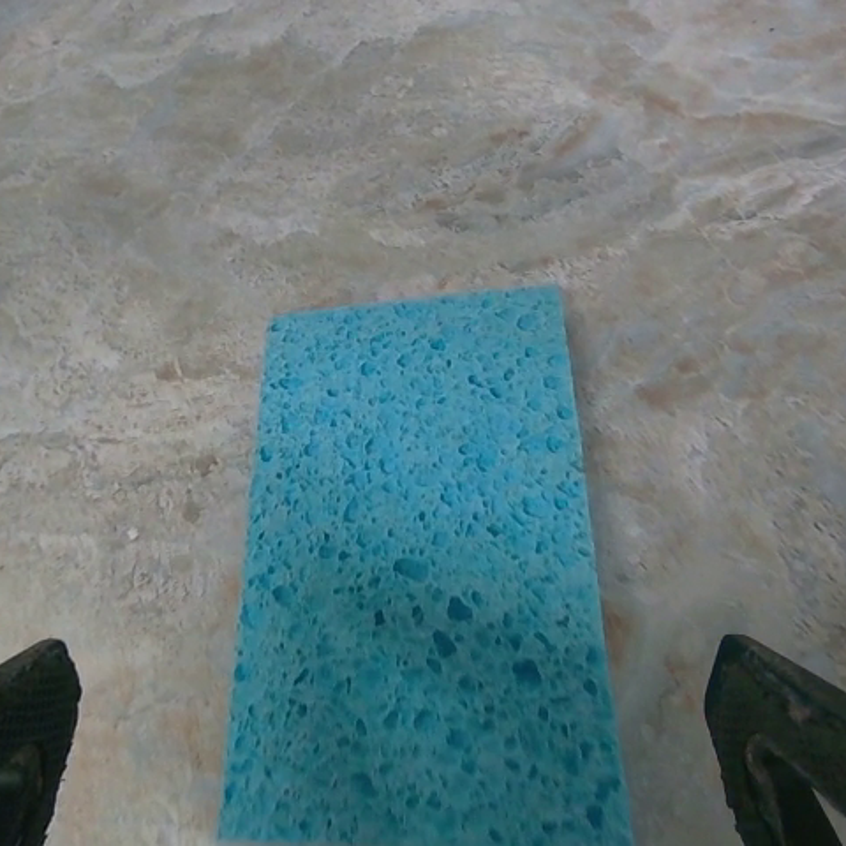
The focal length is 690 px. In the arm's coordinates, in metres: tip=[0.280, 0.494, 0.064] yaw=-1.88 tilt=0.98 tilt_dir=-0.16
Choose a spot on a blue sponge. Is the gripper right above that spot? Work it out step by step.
Blue sponge: pixel (416, 564)
Where the gripper would land: (440, 709)
Error right in the image ≈ -0.004 m
Error up in the image ≈ 0.028 m
Image right, in the arm's axes = (cos(yaw), sin(yaw)) = (cos(-1.88), sin(-1.88)) = (-0.304, -0.953)
Image up, in the arm's axes = (-sin(yaw), cos(yaw)) = (0.953, -0.304)
Move = error right × image right + error up × image up = -0.004 × (-0.304, -0.953) + 0.028 × (0.953, -0.304) = (0.028, -0.005) m
Goal = tip + move = (0.280, 0.494) + (0.028, -0.005) = (0.308, 0.489) m
Length of the move = √(0.028² + (-0.005)²) = 0.028 m
Lined up (within 0.02 m)? 0.028 ≥ 0.02, so no
